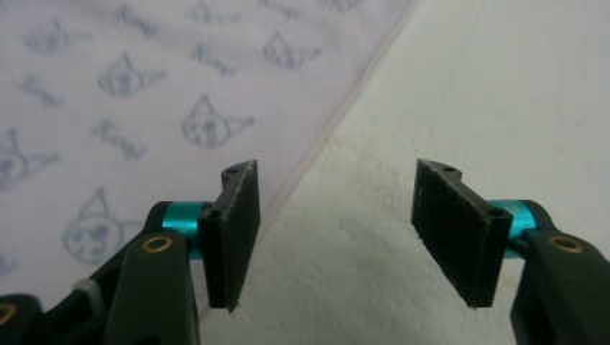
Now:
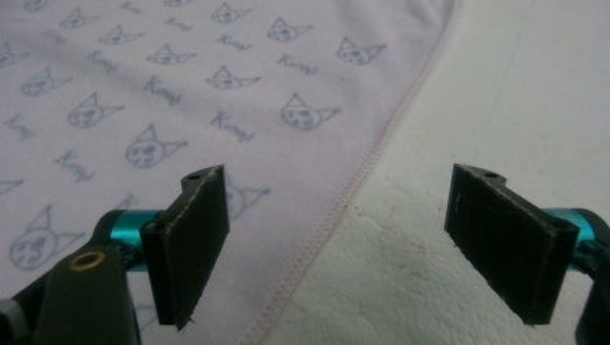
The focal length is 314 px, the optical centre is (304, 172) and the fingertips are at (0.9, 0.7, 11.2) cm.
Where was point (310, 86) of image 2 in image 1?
[291, 27]
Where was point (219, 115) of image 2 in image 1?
[199, 50]
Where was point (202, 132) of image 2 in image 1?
[181, 63]
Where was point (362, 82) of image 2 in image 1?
[342, 27]
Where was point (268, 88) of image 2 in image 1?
[249, 26]
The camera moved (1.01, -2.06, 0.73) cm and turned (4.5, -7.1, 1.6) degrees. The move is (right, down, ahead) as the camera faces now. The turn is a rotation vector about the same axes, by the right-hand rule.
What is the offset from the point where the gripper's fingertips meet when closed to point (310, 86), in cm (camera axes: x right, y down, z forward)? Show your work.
Match in image 1: (291, 27)
Lens distortion: small
With the camera's turn undone = (291, 27) rotated by (-4.5, 7.1, -1.6) degrees = (326, 56)
Shift in y = 56 − 86 = -30 px
Pixels from centre = 56 − 172 = -116 px
Depth = (focal length × move down − pixels from centre × move ahead) / shift = (314 × (-2.06) − (-116) × 0.73) / (-30) = (-646.84 − (-84.68)) / (-30) = -562.16 / (-30) = 18.7 cm
Right of the camera = (x − centre x) × depth / focal length = (310 − 304) × 18.7 / 314 = 0.4 cm
Down from the camera = (y − centre y) × depth / focal length = (86 − 172) × 18.7 / 314 = -5.1 cm
From the fingertips = (right, down, depth) − fingertips = (0.4, -5.1, 18.7) − (0.9, 0.7, 11.2) = (-0.5, -5.8, 7.5) cm
Between the fingers? no
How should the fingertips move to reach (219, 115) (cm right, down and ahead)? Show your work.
Match in image 1: (199, 50)
Lens distortion: small
With the camera's turn undone = (199, 50) rotated by (-4.5, 7.1, -1.6) degrees = (240, 83)
Shift in y = 83 − 115 = -32 px
Pixels from centre = 83 − 172 = -89 px
Depth = (focal length × move down − pixels from centre × move ahead) / shift = (314 × (-2.06) − (-89) × 0.73) / (-32) = (-646.84 − (-64.97)) / (-32) = -581.87 / (-32) = 18.2 cm
Right of the camera = (x − centre x) × depth / focal length = (219 − 304) × 18.2 / 314 = -4.9 cm
Down from the camera = (y − centre y) × depth / focal length = (115 − 172) × 18.2 / 314 = -3.3 cm
From the fingertips = (right, down, depth) − fingertips = (-4.9, -3.3, 18.2) − (0.9, 0.7, 11.2) = (-5.8, -4.0, 7.0) cm
Between the fingers? no
